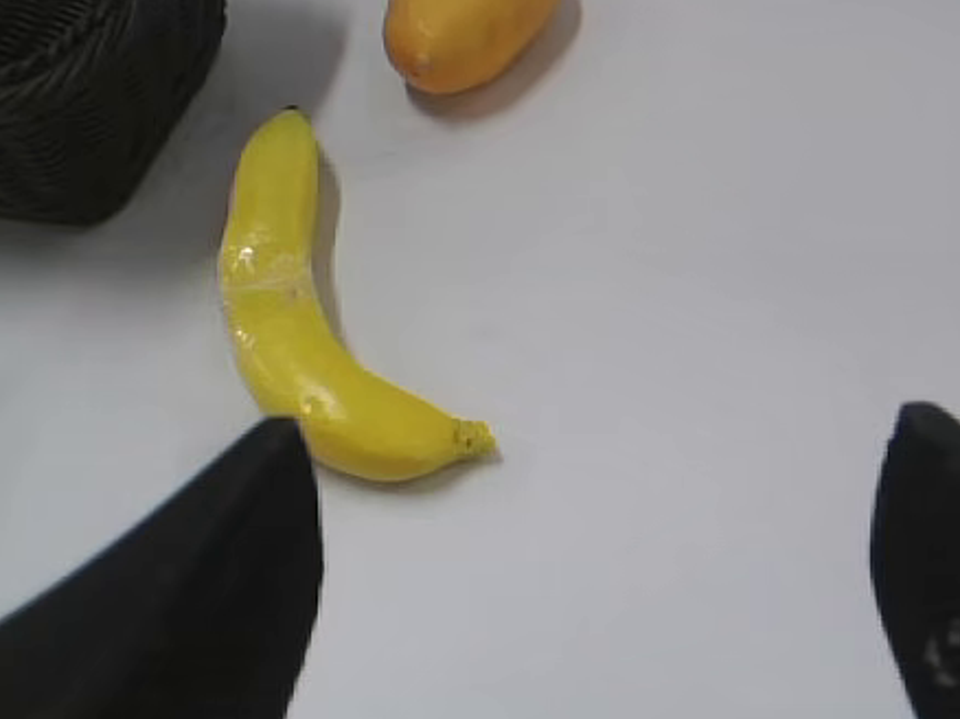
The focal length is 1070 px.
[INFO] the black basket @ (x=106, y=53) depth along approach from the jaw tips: 0.24 m
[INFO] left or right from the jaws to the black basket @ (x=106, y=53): left
